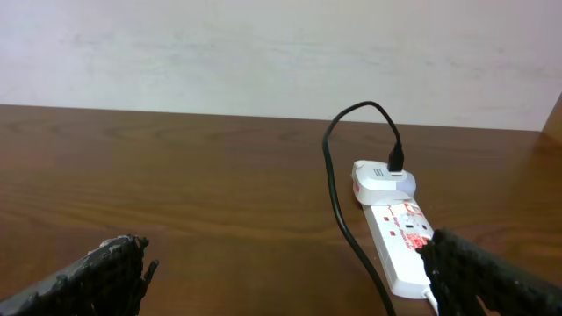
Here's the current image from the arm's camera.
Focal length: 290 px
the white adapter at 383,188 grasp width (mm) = 70
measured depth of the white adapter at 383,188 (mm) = 331
